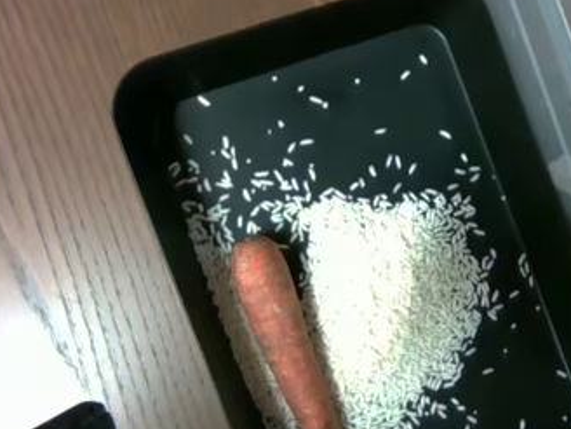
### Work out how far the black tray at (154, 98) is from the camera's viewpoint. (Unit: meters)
0.299

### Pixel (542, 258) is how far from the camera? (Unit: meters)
0.293

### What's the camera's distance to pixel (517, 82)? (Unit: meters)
0.264

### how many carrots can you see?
just one

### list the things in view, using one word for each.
carrot, rice, tray, table

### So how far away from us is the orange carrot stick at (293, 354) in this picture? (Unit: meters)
0.274

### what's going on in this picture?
a carrot is lying on a pile of white rice in a black tray on a wooden surface.

